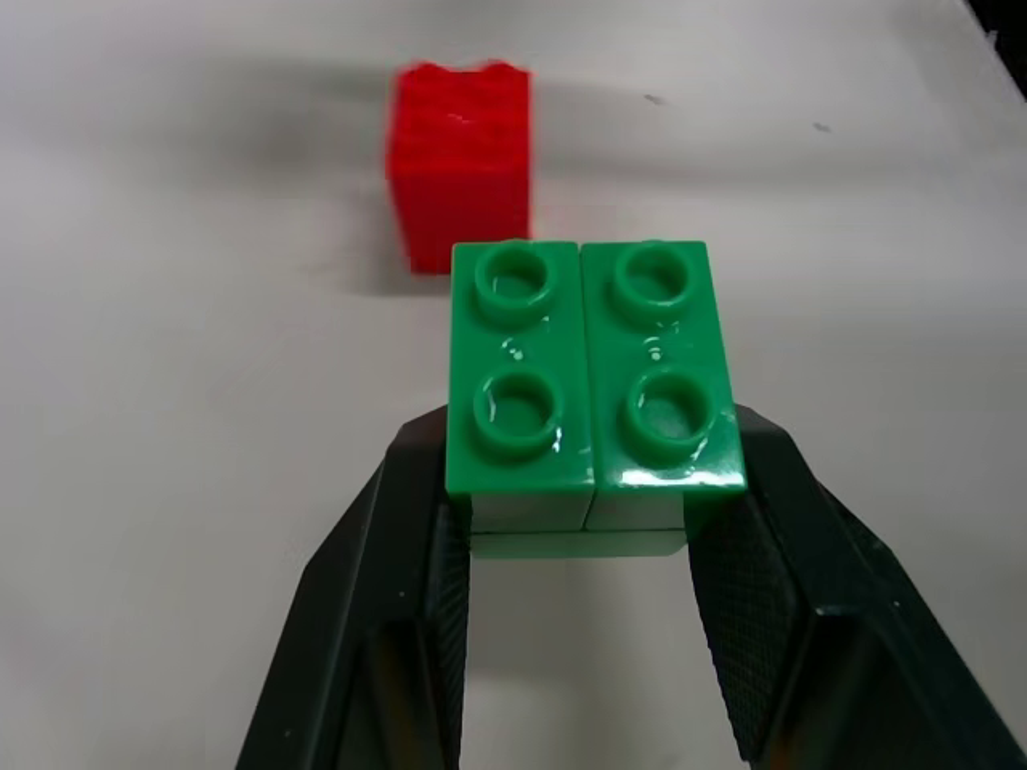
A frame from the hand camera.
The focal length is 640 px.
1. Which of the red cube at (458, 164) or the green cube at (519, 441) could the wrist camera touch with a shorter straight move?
The green cube.
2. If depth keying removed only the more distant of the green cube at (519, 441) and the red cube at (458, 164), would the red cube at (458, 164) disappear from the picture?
Yes.
